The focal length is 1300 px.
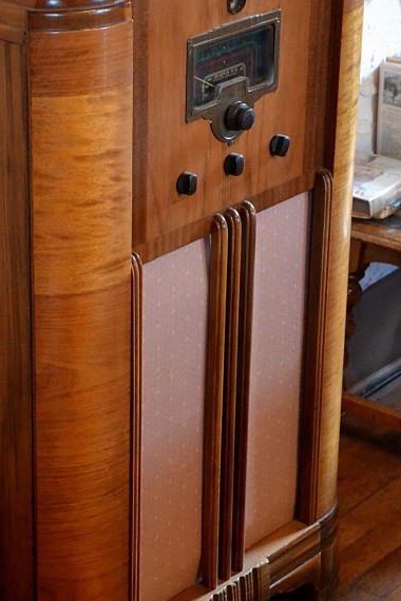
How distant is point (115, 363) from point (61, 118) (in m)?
0.40

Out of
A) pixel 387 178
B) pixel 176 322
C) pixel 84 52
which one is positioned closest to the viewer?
pixel 84 52

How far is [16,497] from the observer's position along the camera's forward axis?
2.01 metres

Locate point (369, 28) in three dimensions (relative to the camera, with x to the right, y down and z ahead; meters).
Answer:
(0.40, -0.65, 3.09)

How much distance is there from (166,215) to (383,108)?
4.38ft

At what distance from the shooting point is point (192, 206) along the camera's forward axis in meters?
2.01

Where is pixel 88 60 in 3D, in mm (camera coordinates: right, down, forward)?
(-149, -318, 1708)

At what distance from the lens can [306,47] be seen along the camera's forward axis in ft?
6.95

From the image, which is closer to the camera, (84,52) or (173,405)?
(84,52)

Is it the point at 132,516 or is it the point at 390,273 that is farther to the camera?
the point at 390,273

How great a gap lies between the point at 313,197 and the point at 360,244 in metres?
0.63

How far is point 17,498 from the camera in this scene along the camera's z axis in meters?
2.00

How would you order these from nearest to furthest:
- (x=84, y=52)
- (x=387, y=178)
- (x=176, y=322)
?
(x=84, y=52), (x=176, y=322), (x=387, y=178)

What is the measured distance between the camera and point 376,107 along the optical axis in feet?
10.4

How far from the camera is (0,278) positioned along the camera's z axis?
1879 millimetres

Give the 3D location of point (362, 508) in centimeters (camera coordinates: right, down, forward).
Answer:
(36, 47, 295)

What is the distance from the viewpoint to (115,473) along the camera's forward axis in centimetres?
202

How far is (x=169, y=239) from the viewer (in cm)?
199

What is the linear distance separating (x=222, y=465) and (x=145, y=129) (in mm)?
688

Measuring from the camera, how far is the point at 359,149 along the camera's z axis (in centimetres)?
318

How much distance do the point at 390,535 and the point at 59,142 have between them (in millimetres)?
1456

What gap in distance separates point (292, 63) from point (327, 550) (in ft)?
3.29

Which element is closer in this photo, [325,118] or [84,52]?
[84,52]
